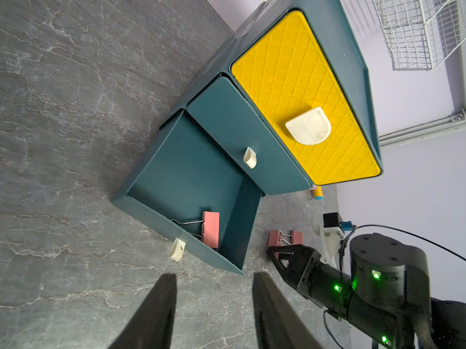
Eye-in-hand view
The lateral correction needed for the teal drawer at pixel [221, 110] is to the right.
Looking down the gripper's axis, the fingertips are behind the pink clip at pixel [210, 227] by 17.3 centimetres.
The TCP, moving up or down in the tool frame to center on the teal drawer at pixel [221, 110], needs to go 4.6 centimetres up.
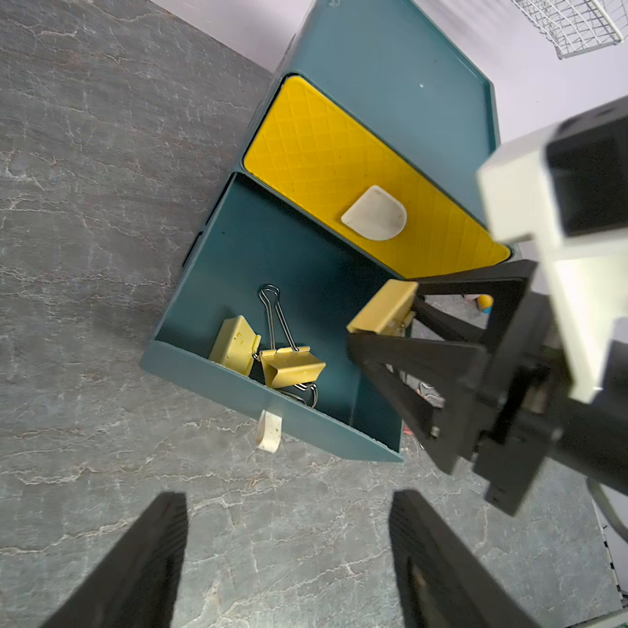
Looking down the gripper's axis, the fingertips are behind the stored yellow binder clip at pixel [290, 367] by 17.4 centimetres.
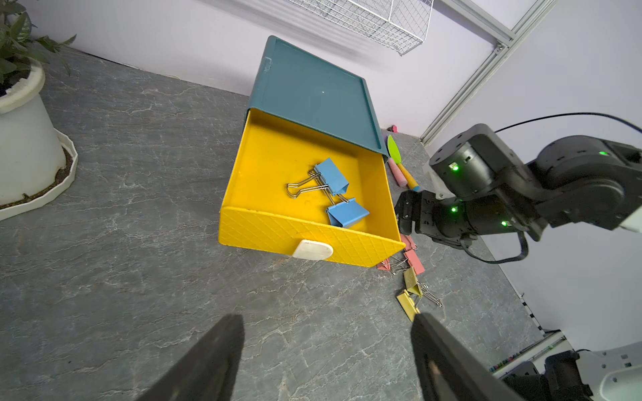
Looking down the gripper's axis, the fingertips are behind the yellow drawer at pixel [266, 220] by 10.0 centimetres.
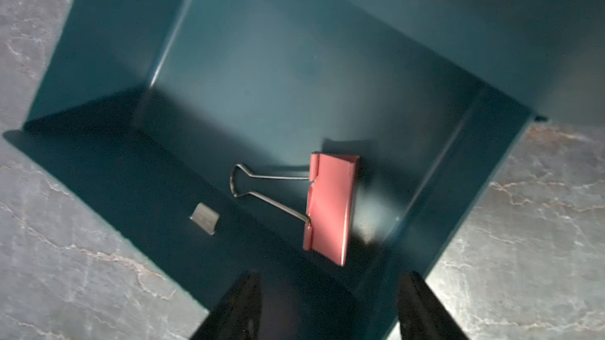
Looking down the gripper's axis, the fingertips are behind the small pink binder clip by 5.9 centimetres.
